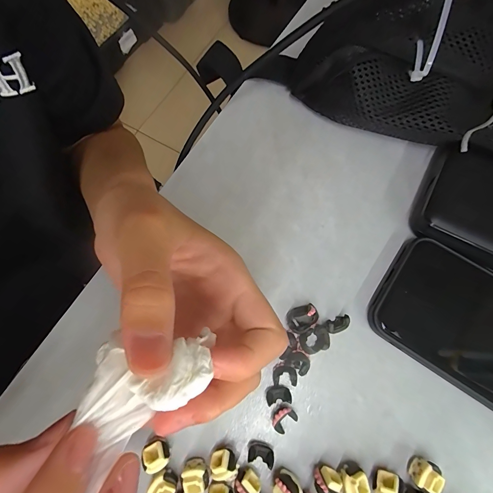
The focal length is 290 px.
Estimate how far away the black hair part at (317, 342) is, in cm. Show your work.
Edge pixels: (299, 344), (329, 334)
Actual size ≈ 2.1 cm
Size in pixels = √((329 − 299)² + (344 − 334)²) = 32 px
Distance = focal length × actual size ÷ size in pixels = 290 × 2.1 ÷ 32 = 19.0 cm
